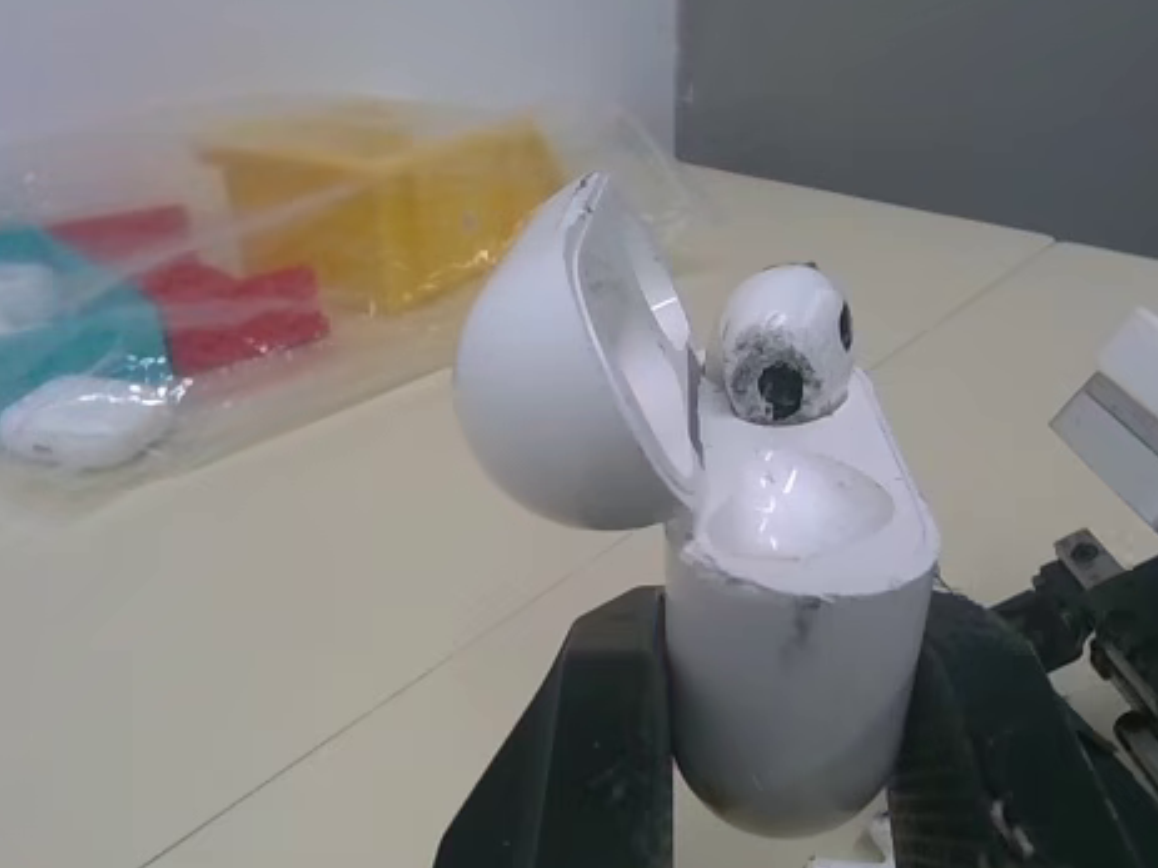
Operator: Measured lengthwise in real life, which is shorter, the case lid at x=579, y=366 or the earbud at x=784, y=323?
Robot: the earbud
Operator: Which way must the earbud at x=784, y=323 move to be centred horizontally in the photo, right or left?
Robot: left
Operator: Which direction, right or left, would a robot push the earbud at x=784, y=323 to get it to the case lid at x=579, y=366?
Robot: left
